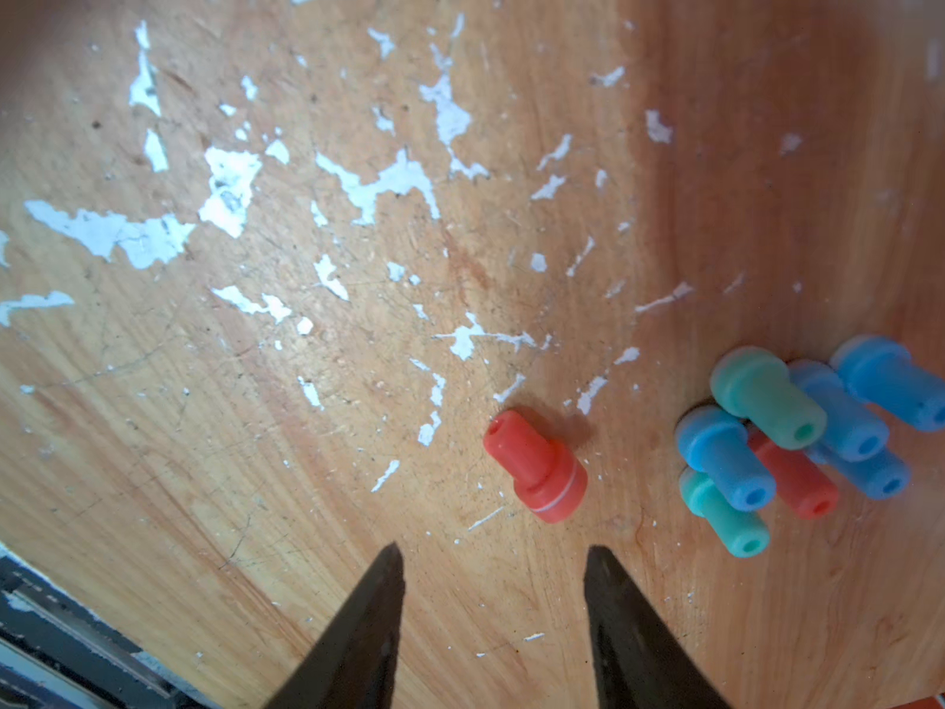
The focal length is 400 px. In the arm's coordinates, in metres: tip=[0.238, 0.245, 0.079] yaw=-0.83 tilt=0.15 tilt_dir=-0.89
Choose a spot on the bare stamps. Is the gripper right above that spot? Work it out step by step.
Bare stamps: pixel (766, 398)
Going straight down, the gripper lands at: (473, 405)
Error right in the image ≈ 0.101 m
Error up in the image ≈ 0.009 m
Image right, in the arm's axes = (cos(yaw), sin(yaw)) = (cos(-0.83), sin(-0.83)) = (0.675, -0.738)
Image up, in the arm's axes = (-sin(yaw), cos(yaw)) = (0.738, 0.675)
Move = error right · image right + error up · image up = 0.101 · (0.675, -0.738) + 0.009 · (0.738, 0.675) = (0.075, -0.068) m
Target = tip + move = (0.238, 0.245) + (0.075, -0.068) = (0.313, 0.177) m
Distance to move = √(0.075² + (-0.068)²) = 0.101 m
Lined up (within 0.02 m)? 0.101 ≥ 0.02, so no
